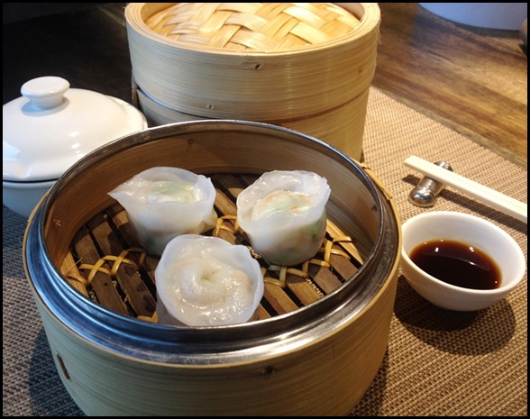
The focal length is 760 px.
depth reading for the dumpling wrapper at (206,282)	0.371 meters
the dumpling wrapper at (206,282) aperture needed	0.052 meters
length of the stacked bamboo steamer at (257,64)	0.146 meters
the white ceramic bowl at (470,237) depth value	0.435 meters
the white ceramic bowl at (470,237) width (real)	0.069 meters
